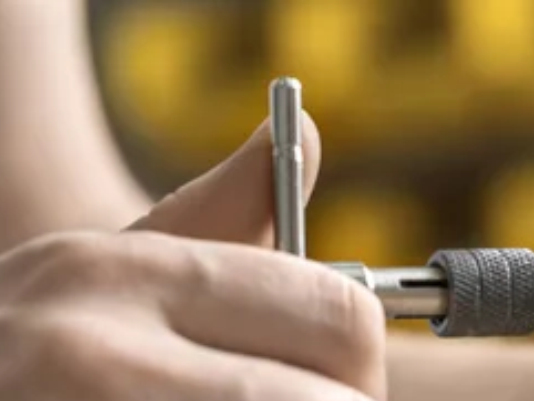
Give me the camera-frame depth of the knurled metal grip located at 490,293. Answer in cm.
55.6 centimetres
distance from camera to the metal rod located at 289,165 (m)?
0.515 metres
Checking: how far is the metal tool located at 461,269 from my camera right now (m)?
0.554 metres
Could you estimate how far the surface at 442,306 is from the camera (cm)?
55.7 centimetres
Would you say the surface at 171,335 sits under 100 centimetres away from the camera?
Yes
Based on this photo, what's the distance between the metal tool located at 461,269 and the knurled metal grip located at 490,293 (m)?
0.008 metres
